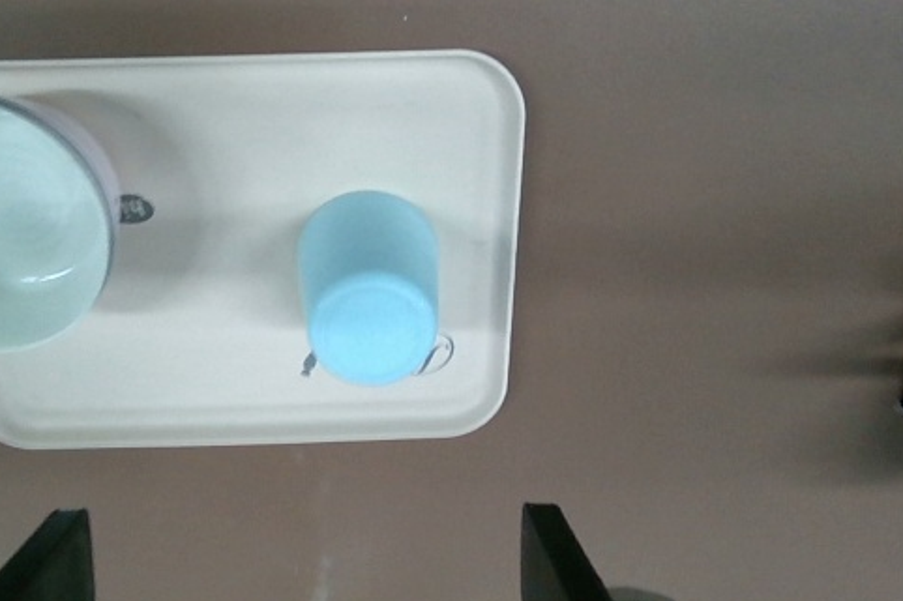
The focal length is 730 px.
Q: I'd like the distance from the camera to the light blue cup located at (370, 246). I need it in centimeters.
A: The z-distance from the camera to the light blue cup located at (370, 246) is 32.5 cm.
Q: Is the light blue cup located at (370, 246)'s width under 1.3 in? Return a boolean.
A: false
